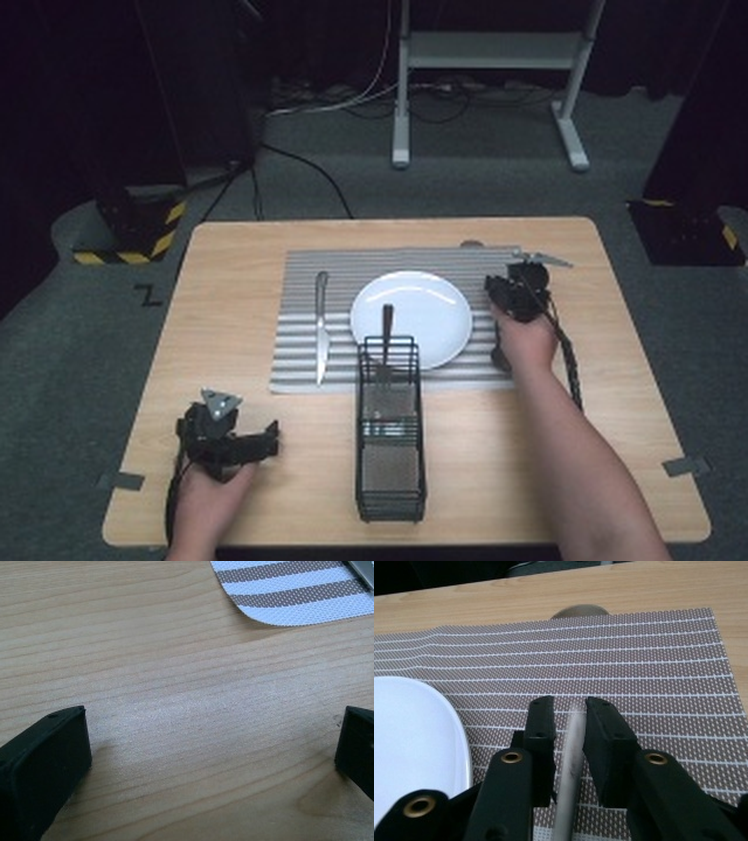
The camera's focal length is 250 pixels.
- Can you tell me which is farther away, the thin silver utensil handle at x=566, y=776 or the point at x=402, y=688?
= point at x=402, y=688
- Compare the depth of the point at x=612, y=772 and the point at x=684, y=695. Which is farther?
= point at x=684, y=695
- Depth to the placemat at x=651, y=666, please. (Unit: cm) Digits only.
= 16.0
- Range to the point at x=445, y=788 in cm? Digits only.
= 12.6
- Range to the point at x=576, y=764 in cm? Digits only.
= 10.3
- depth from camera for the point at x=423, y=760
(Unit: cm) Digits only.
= 14.3
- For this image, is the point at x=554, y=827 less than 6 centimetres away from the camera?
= no
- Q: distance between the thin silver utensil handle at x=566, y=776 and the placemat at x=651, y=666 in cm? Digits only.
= 9.3
